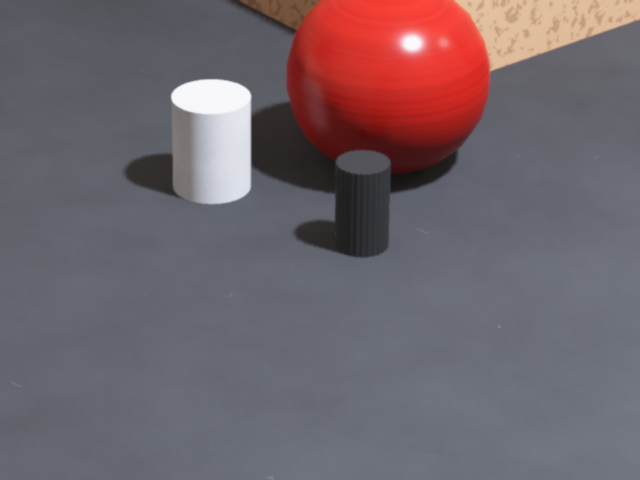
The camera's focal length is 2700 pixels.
**The cylinder @ (211, 141) is how far from the cap @ (362, 203)? I need it in centimetres.**
6.2cm

**Range to the cylinder @ (211, 141)? I need it in centimetres.**
89.7cm

**Estimate the distance from the camera to the cap @ (362, 203). I need it in centimetres.**
86.7cm

**Could you check if point (560, 473) is closer to the camera than 120cm?**
yep

**Estimate the camera's range to point (385, 245). I need it in centimetres.**
88.0cm

**For this image, determine the depth of point (419, 163). I need it in centimetres.**
91.1cm

